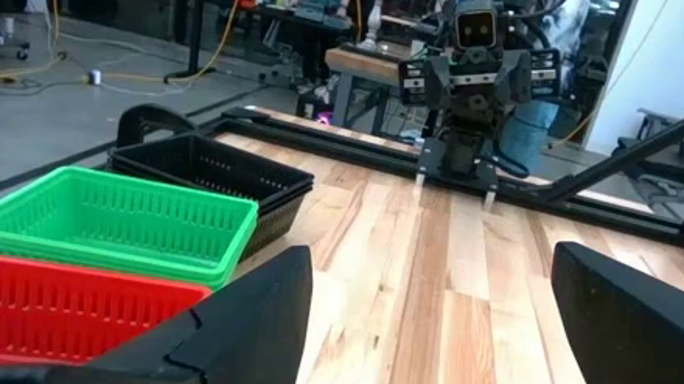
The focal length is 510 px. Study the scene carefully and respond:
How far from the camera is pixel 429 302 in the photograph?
44.9 cm

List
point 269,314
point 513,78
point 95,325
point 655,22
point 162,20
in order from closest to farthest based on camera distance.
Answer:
1. point 269,314
2. point 95,325
3. point 513,78
4. point 655,22
5. point 162,20

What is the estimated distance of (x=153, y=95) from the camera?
3.802m

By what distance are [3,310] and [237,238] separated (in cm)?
13.2

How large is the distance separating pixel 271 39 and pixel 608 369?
441.2cm

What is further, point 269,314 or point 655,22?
point 655,22

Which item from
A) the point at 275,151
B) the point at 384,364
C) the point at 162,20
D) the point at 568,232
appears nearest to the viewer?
the point at 384,364

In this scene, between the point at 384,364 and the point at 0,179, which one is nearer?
the point at 384,364

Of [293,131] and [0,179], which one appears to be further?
[0,179]

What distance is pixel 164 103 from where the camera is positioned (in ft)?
12.071

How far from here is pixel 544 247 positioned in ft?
1.986

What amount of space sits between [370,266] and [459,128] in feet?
1.077

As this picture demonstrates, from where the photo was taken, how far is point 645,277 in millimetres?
81

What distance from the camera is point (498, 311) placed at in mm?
454

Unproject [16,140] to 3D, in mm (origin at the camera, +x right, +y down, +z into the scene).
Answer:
(-1672, -267, 2726)

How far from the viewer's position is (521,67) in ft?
1.751

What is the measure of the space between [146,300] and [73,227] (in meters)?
0.183

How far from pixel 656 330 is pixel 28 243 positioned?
32.9 centimetres

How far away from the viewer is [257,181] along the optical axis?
544 mm

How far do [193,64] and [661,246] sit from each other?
4.460m

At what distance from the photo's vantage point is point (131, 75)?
13.852ft

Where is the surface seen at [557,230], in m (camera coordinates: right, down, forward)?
(0.293, 0.053, 0.661)

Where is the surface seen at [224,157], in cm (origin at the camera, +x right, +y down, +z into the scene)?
(-12.8, -3.8, 56.7)
